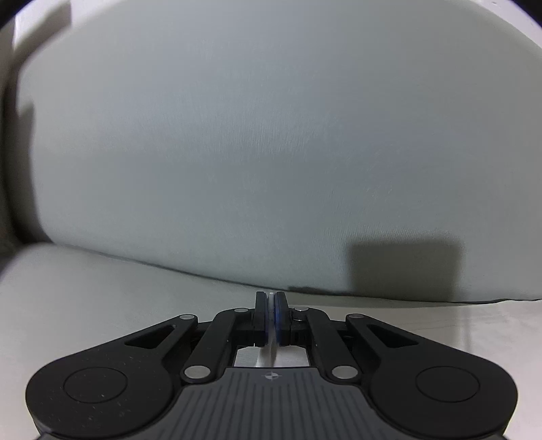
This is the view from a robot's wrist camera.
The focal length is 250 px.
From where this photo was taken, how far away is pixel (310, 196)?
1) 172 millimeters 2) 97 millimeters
1
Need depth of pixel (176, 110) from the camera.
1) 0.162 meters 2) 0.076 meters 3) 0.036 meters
1
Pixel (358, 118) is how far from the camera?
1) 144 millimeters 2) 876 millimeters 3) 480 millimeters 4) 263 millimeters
1
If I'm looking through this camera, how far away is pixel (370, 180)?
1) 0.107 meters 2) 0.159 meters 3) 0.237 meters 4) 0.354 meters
2
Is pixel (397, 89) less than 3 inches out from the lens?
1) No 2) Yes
1
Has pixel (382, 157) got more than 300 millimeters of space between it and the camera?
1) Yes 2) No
2
